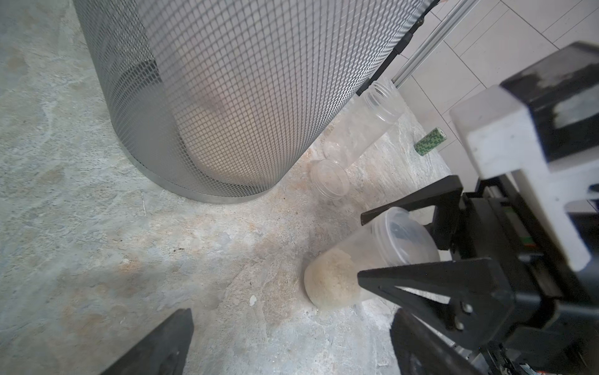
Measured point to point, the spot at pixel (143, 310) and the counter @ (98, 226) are 8 cm apart.
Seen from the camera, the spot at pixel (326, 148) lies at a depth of 37 cm.
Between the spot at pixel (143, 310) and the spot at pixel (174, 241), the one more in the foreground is the spot at pixel (143, 310).
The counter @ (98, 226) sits 17 cm from the camera.
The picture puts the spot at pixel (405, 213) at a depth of 17 cm.
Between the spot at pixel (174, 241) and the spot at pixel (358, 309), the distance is 22 cm.
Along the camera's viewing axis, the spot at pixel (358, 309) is 25 cm out.
